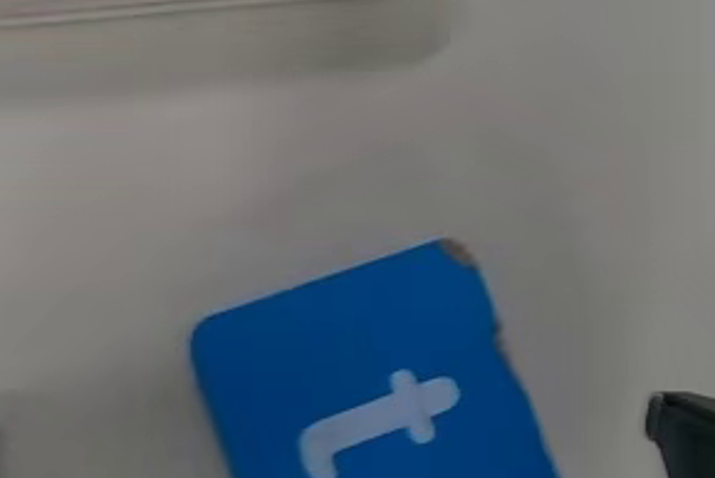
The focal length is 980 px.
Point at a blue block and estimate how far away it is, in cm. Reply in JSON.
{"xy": [377, 424], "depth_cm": 9.2}
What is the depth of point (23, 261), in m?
0.104
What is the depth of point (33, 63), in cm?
10.6
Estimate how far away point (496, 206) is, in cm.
10.8
